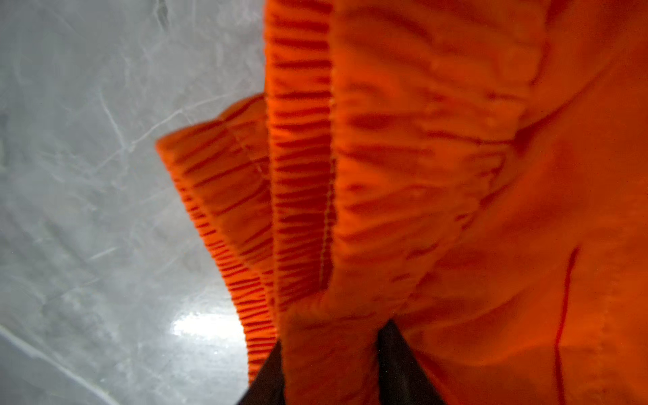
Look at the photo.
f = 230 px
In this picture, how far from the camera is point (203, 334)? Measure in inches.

4.5 inches

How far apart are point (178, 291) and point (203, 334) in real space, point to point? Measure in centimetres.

2.4 centimetres

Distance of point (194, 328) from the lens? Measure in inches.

4.4 inches

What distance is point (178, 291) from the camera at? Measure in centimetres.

11.0 centimetres

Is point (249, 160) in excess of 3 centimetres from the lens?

yes

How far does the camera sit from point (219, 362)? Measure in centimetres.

11.6 centimetres

